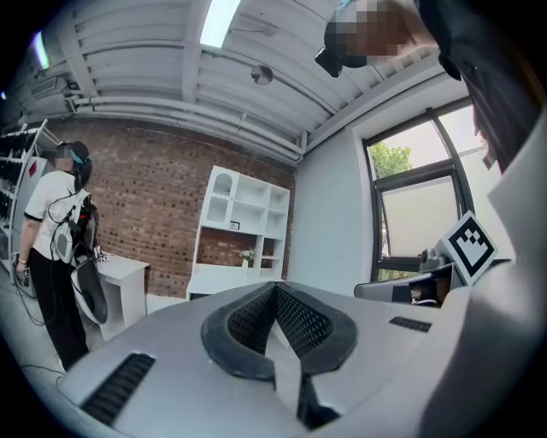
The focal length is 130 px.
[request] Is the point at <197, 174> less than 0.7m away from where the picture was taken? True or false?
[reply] false
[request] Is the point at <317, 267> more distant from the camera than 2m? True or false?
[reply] false
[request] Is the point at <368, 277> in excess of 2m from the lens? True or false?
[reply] false
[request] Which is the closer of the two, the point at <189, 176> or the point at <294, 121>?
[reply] point at <189, 176>
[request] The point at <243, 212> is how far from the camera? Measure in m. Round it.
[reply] 1.6
